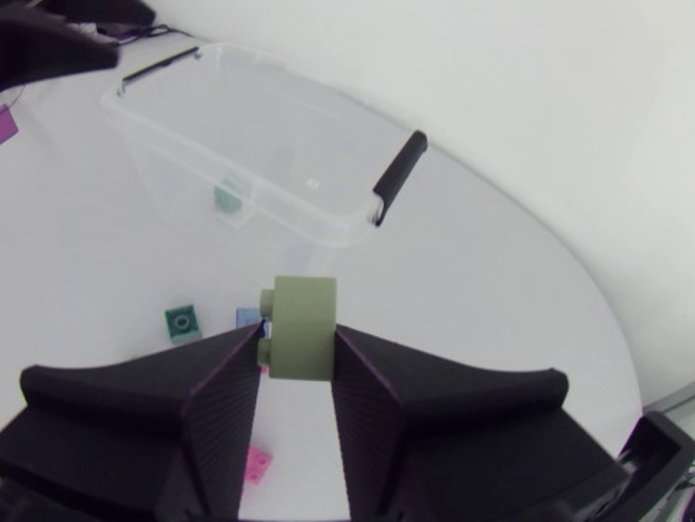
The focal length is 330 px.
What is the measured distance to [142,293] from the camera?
0.307 meters

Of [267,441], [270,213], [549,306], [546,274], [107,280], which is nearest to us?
[270,213]

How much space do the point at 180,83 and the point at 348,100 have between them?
0.400 metres

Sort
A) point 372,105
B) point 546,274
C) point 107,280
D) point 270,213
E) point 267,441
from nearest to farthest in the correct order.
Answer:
1. point 270,213
2. point 267,441
3. point 107,280
4. point 546,274
5. point 372,105

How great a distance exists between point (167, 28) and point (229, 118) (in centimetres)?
73.7

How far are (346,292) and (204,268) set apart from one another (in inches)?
6.41

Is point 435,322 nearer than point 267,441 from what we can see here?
No

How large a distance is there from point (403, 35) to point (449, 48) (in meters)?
0.089

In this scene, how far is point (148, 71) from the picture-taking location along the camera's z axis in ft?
0.832

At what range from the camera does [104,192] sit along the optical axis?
364 mm

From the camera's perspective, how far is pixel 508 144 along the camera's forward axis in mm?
517

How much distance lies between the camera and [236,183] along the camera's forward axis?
0.659 ft

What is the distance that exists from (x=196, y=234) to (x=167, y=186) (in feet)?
0.249

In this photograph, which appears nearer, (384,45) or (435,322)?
(435,322)

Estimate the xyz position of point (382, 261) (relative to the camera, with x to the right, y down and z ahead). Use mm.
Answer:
(44, 1, 411)

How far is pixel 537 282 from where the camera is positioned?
464 mm

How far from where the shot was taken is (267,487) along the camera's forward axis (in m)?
0.240

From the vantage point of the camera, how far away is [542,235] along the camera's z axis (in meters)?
0.535

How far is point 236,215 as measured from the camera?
0.254 meters

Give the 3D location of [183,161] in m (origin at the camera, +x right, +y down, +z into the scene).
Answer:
(-0.117, -0.072, 0.209)

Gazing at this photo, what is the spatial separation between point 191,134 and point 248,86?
95mm

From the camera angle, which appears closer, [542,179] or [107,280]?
[107,280]

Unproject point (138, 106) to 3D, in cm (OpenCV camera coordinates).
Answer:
(-21.5, -16.3, 26.7)
